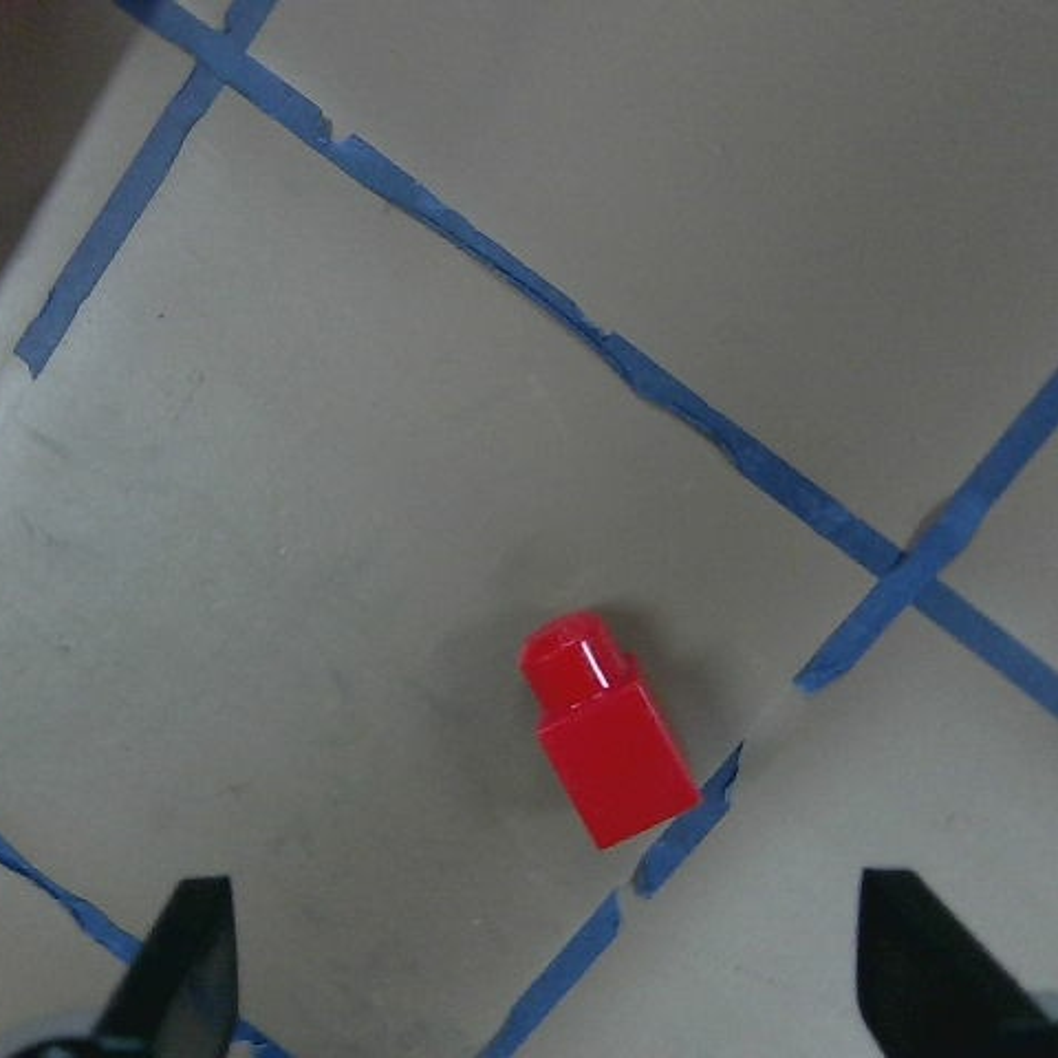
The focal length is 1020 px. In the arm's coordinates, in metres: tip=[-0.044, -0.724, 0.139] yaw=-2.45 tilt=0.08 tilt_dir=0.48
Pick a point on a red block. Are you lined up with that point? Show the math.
Red block: pixel (605, 737)
Spot straight below the gripper: (546, 718)
Error right in the image ≈ 0.015 m
Error up in the image ≈ -0.004 m
Image right, in the arm's axes = (cos(yaw), sin(yaw)) = (cos(-2.45), sin(-2.45)) = (-0.770, -0.638)
Image up, in the arm's axes = (-sin(yaw), cos(yaw)) = (0.638, -0.770)
Move = error right · image right + error up · image up = 0.015 · (-0.770, -0.638) + (-0.004) · (0.638, -0.770) = (-0.014, -0.006) m
Goal = tip + move = (-0.044, -0.724) + (-0.014, -0.006) = (-0.058, -0.730) m
Distance to move = √((-0.014)² + (-0.006)²) = 0.015 m
Lined up (within 0.02 m)? 0.015 < 0.02, so yes
